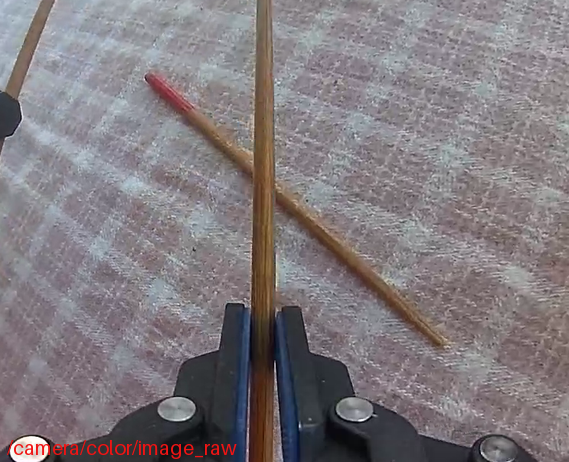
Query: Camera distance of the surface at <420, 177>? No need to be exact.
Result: I'd say 20 cm.
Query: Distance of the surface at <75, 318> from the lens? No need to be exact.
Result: Approximately 23 cm.
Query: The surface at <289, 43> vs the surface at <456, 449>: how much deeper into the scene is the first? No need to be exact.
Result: Just about 17 cm.
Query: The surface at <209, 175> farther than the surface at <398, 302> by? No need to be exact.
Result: About 5 cm further away.
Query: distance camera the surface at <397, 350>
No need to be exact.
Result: Its depth is about 18 cm.
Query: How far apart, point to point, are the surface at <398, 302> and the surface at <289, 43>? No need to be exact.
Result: 15 cm
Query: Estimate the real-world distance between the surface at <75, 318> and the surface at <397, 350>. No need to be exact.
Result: About 17 cm apart.
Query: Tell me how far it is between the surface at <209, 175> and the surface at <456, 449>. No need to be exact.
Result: That's roughly 19 cm.
